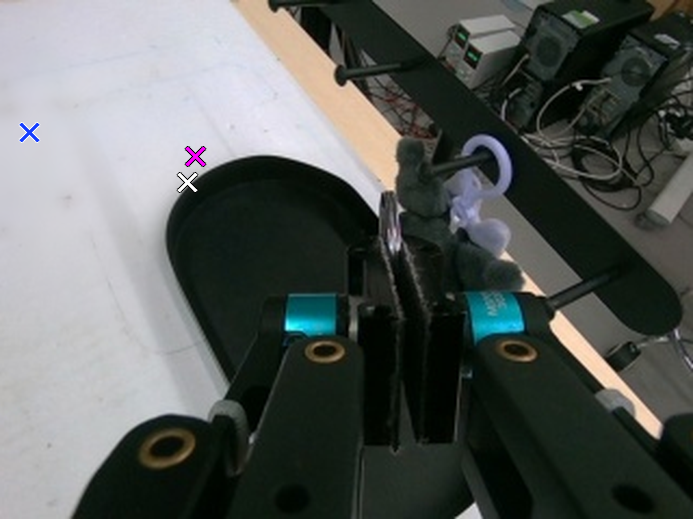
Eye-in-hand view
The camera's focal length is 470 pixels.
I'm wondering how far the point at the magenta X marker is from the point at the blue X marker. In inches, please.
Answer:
Roughly 5.7 inches
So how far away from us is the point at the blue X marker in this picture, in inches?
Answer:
Roughly 16.0 inches
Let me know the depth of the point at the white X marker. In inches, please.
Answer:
Roughly 15.8 inches
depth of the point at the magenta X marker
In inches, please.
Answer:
Roughly 16.5 inches
